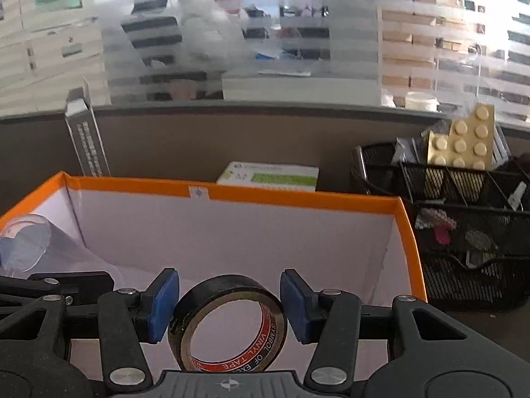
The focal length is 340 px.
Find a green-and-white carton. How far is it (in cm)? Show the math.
Pixel: (270, 175)
Edges: (221, 173), (317, 179)
Apparent span = √((317 - 221)² + (179 - 173)²) = 96 px
Actual span ≈ 9.3 cm
Depth = focal length × actual span / apparent span = 340 × 9.3 / 96 = 32.9 cm
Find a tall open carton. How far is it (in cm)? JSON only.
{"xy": [86, 138], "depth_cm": 31.9}
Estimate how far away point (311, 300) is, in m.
0.096
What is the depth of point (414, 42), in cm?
24.4
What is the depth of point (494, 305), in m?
0.219
